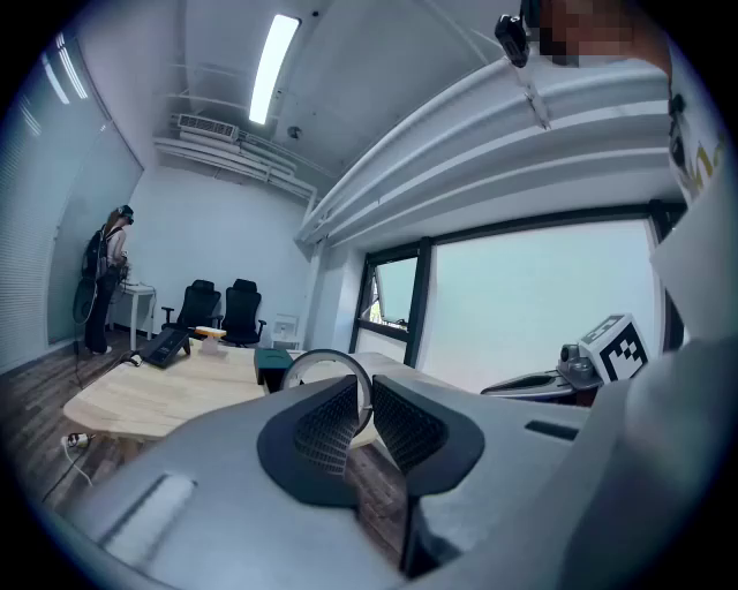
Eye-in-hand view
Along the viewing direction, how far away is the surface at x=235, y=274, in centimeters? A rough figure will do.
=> roughly 227 cm
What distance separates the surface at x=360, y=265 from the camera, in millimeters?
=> roughly 2270 mm
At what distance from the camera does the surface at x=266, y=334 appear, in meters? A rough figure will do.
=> roughly 2.58 m
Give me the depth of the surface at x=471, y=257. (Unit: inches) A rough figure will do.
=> roughly 49 in
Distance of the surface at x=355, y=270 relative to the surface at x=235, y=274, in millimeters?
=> roughly 1856 mm
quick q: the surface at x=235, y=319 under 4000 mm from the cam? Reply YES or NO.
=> YES
